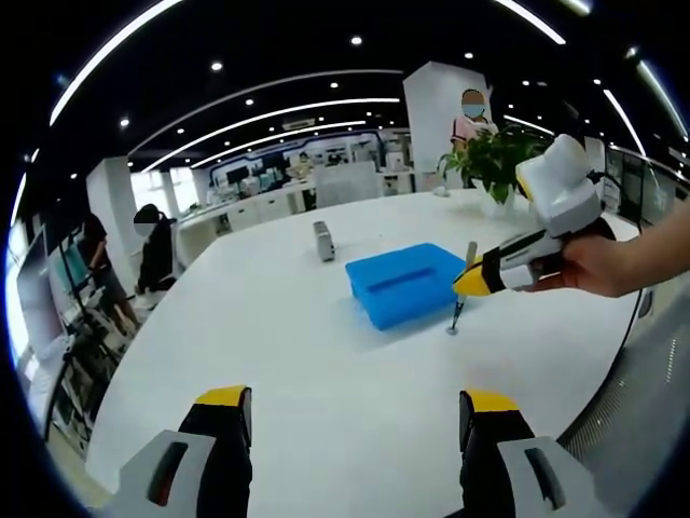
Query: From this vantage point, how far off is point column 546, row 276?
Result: 18.2 cm
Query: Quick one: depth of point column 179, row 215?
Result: 400.1 cm
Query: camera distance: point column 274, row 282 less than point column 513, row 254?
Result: No
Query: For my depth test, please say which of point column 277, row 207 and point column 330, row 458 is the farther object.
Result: Point column 277, row 207
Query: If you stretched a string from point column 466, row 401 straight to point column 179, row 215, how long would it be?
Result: 598.9 cm
